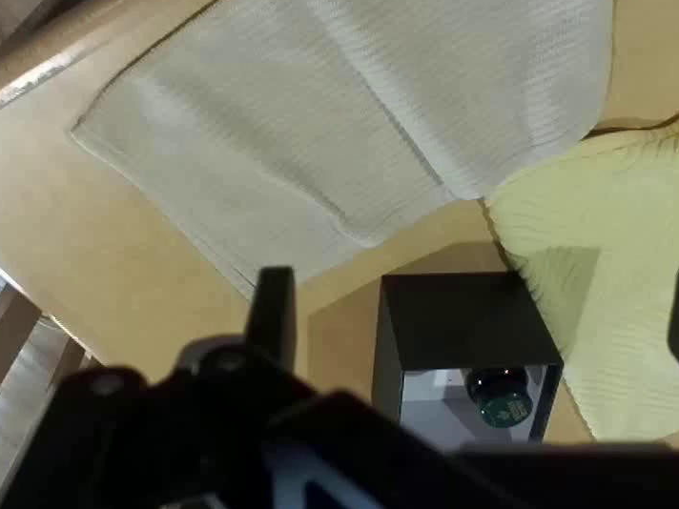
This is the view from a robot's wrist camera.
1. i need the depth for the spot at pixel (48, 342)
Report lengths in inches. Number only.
69.2
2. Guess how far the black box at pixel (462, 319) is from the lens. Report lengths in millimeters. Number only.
544
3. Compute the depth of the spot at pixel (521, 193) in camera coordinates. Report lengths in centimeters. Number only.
53.5
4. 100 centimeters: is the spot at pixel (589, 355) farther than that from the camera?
no
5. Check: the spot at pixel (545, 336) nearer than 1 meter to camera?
yes
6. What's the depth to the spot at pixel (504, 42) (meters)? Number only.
0.459
